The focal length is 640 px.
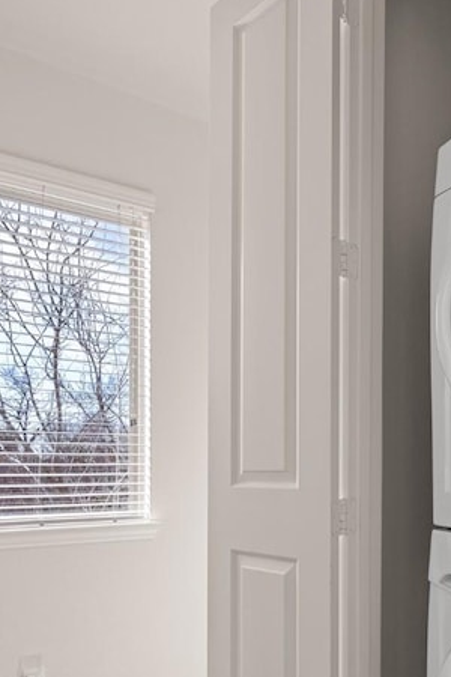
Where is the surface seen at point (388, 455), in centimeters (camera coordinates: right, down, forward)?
(42, 30, 160)

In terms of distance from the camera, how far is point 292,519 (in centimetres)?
143

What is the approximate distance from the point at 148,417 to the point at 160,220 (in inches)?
32.7

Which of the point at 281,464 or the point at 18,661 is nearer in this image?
the point at 281,464

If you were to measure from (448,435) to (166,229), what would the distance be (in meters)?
1.90

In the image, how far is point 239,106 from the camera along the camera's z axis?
1.83 m

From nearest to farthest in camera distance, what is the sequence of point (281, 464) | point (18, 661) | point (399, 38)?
1. point (281, 464)
2. point (399, 38)
3. point (18, 661)

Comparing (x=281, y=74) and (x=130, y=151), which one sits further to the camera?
(x=130, y=151)

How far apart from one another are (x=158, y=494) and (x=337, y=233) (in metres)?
1.56

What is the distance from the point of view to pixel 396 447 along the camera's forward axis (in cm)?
161

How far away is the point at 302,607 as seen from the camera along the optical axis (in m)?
1.37

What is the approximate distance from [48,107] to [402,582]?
2.18 metres

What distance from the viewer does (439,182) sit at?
1.40 m

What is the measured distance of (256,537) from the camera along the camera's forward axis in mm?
1530

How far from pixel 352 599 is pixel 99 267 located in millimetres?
1800

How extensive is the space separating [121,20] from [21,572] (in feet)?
6.56

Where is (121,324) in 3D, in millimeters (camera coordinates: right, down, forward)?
(-415, -32, 2733)

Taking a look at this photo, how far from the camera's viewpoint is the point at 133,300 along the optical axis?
279 centimetres

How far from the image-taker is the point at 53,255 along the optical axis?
2.66 m

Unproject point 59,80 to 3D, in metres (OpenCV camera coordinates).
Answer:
(-0.61, -0.93, 2.77)

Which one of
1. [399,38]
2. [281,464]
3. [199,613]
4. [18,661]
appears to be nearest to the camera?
[281,464]

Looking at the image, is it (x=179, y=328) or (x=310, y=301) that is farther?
(x=179, y=328)

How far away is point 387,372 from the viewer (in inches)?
63.8
